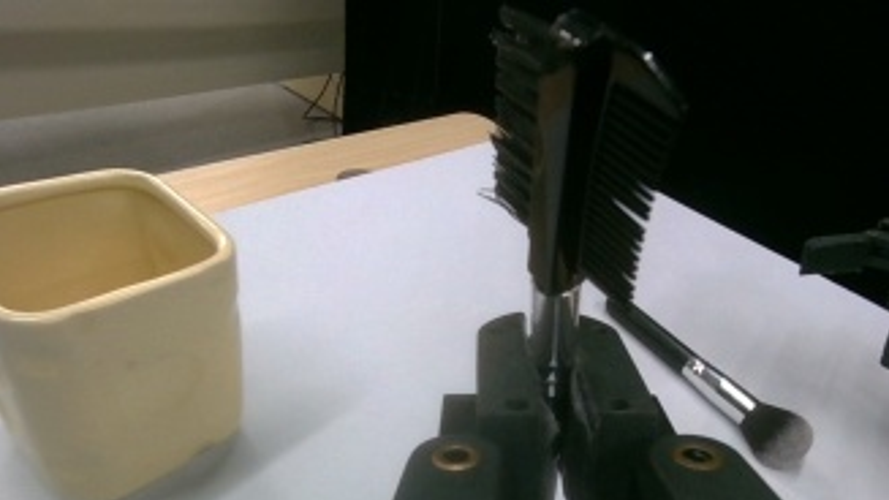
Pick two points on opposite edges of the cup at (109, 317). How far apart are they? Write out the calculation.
Real size ≈ 13.0 cm
Endpoints: (42, 180), (183, 467)
Apparent size = √((183 - 42)² + (467 - 180)²) = 320 px
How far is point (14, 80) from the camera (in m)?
1.191
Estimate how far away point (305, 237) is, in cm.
42.5
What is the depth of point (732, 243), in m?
0.574
